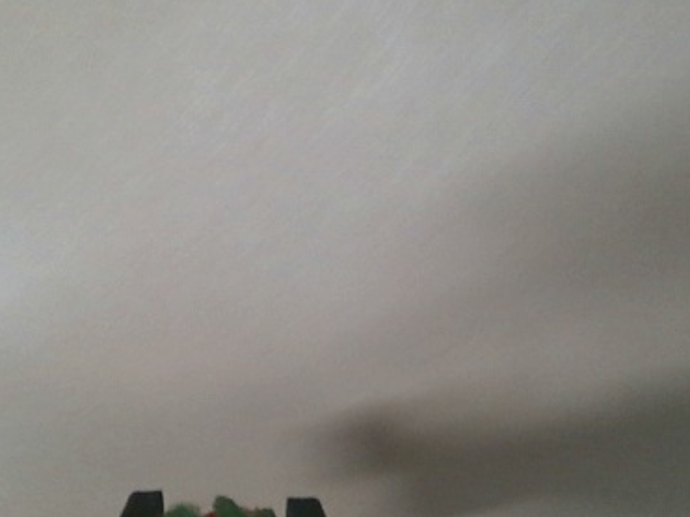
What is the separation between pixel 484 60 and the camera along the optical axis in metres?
0.182

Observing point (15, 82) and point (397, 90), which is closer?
point (397, 90)

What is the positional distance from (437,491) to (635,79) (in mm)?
120

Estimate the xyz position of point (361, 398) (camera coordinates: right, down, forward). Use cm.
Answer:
(0.4, 4.1, 20.8)

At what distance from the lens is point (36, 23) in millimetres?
218

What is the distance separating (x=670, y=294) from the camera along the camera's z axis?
7.04 inches

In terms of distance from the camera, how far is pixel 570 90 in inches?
6.97

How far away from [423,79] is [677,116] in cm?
6.0

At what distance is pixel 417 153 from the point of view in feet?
0.625

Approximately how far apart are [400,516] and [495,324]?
65 mm

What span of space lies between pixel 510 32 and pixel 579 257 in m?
0.057

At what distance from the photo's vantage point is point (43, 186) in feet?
0.750

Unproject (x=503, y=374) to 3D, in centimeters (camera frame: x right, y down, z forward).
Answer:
(4.1, 3.1, 19.5)

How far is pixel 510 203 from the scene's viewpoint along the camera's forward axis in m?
0.186

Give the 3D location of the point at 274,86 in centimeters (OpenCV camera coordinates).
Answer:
(-2.0, -4.7, 19.9)

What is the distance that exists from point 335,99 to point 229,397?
0.315ft

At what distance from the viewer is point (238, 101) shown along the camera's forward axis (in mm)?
203

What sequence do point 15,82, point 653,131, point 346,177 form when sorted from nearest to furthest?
point 653,131 → point 346,177 → point 15,82

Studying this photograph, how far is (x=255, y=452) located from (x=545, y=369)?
0.092 m

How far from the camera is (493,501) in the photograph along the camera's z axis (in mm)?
202

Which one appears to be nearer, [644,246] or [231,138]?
[644,246]

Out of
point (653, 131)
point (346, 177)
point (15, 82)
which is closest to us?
point (653, 131)

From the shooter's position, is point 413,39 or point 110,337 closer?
point 413,39
